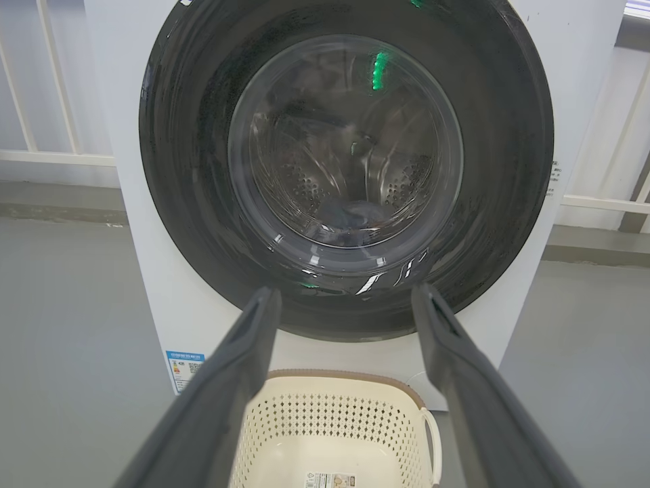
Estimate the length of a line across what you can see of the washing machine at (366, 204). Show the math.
Actual size ≈ 54.9 cm
Edge pixels: (125, 204), (558, 204)
Size in the image = 558 − 125 = 433 px
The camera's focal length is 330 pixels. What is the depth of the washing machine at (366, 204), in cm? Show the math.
Distance from the camera = focal length × actual size / size in the image = 330 × 54.9 / 433 = 41.8 cm
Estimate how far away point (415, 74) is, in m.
0.350
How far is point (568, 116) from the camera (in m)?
0.369
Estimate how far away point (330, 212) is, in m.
0.461
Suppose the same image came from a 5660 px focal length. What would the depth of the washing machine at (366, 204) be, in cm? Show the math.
Distance from the camera = focal length × actual size / size in the image = 5660 × 54.9 / 433 = 717.6 cm
